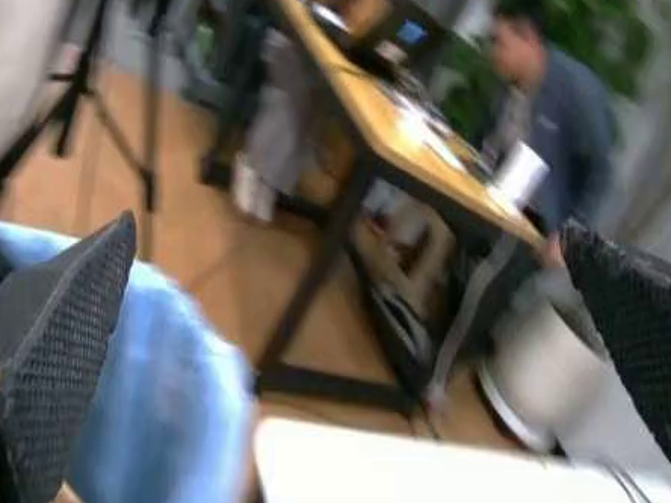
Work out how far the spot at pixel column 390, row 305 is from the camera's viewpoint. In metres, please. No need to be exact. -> About 2.1 m
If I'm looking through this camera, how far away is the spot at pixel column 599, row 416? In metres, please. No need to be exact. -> About 2.4 m
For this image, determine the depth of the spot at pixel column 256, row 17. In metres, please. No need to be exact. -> About 2.0 m
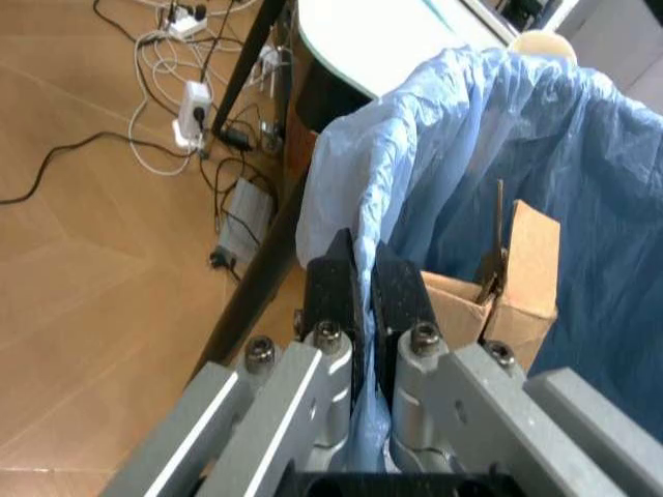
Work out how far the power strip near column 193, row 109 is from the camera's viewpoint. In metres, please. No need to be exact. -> About 1.1 m
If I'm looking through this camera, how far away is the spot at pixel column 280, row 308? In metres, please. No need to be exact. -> About 1.1 m
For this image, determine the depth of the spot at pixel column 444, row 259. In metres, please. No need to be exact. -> About 0.2 m
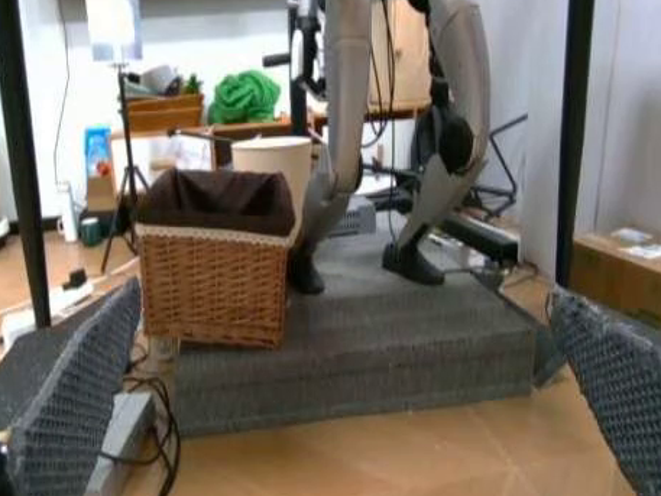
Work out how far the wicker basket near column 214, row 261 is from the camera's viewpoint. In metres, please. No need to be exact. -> About 0.9 m
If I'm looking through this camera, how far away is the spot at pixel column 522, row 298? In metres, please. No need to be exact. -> About 1.5 m
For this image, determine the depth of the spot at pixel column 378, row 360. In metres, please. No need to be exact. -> About 1.0 m
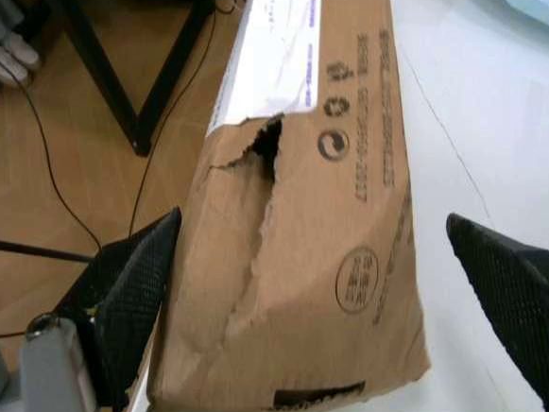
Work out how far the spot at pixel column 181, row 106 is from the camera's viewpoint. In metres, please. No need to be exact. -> About 1.4 m
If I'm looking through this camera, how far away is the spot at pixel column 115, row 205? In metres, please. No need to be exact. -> About 1.2 m
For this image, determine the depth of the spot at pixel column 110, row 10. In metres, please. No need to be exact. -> About 1.7 m
